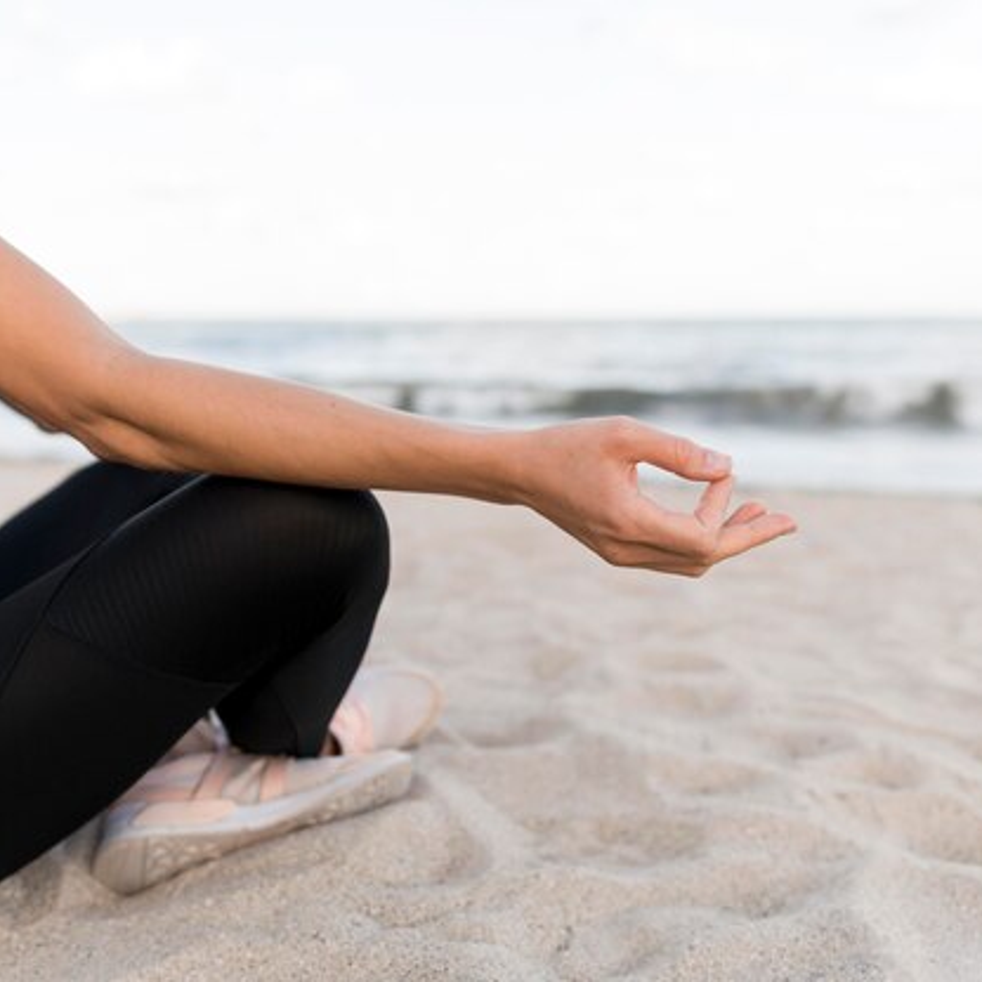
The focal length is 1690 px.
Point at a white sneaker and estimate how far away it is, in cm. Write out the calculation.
Location: (232, 808)
Edge pixels: (97, 843), (411, 761)
Apparent size = √((411 − 97)² + (843 − 761)²) = 325 px
True size ≈ 22.2 cm
Distance = focal length × true size ÷ apparent size = 1690 × 22.2 ÷ 325 = 115.4 cm
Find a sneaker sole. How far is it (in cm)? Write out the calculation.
Location: (241, 827)
Edge pixels: (93, 872), (411, 773)
Apparent size = √((411 − 93)² + (872 − 773)²) = 333 px
True size ≈ 22.3 cm
Distance = focal length × true size ÷ apparent size = 1690 × 22.3 ÷ 333 = 113.2 cm
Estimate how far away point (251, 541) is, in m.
0.974
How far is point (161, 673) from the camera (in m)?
0.985
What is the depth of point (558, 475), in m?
0.898
